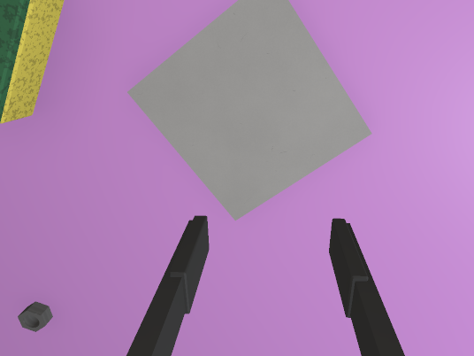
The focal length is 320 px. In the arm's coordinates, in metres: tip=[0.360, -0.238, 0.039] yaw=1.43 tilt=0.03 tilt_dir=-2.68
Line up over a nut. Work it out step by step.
Nut: pixel (33, 321)
Where the gripper would land: (273, 166)
Error right in the image ≈ -0.195 m
Error up in the image ≈ -0.142 m
Image right, in the arm's axes = (cos(yaw), sin(yaw)) = (cos(1.43), sin(1.43)) = (0.140, 0.990)
Image up, in the arm's axes = (-sin(yaw), cos(yaw)) = (-0.990, 0.140)
Move = error right × image right + error up × image up = -0.195 × (0.140, 0.990) + (-0.142) × (-0.990, 0.140) = (0.113, -0.213) m
New position = tip + move = (0.360, -0.238) + (0.113, -0.213) = (0.473, -0.451) m
Length of the move = √(0.113² + (-0.213)²) = 0.241 m
Lined up to begin with (within 0.02 m)? 0.241 ≥ 0.02, so no
